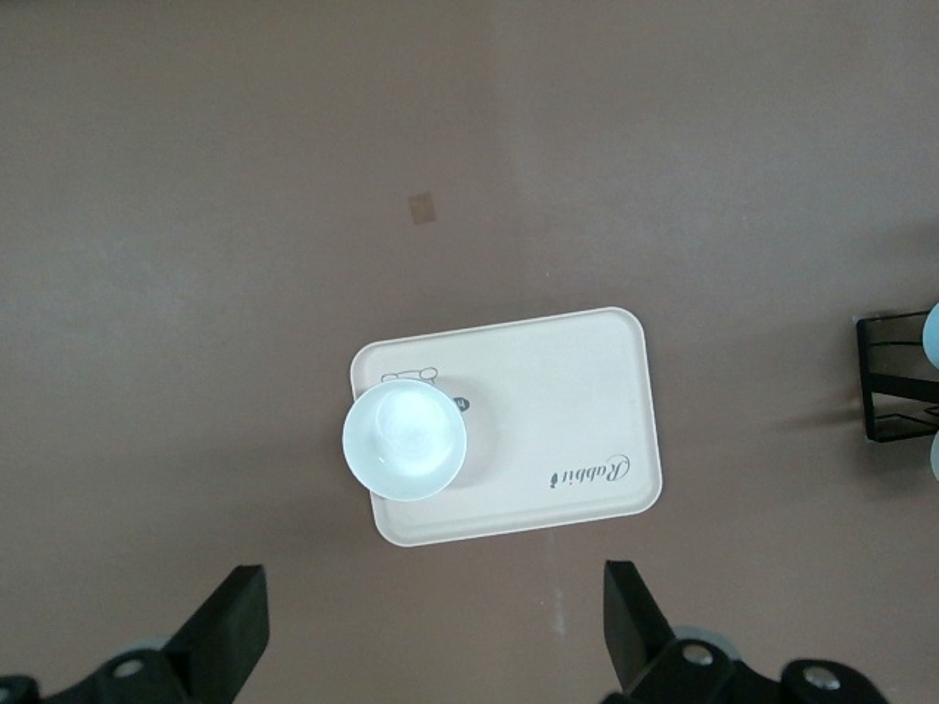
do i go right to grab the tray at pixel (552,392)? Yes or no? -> Yes
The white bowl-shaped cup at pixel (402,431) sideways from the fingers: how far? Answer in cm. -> 6.4 cm left
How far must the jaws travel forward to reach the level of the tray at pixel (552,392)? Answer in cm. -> Approximately 43.2 cm
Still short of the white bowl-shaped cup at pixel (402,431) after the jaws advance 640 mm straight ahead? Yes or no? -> No
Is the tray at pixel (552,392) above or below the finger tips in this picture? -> Above
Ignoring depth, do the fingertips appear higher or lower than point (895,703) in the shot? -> Higher
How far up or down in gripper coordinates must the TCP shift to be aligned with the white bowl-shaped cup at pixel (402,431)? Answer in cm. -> 5.0 cm down
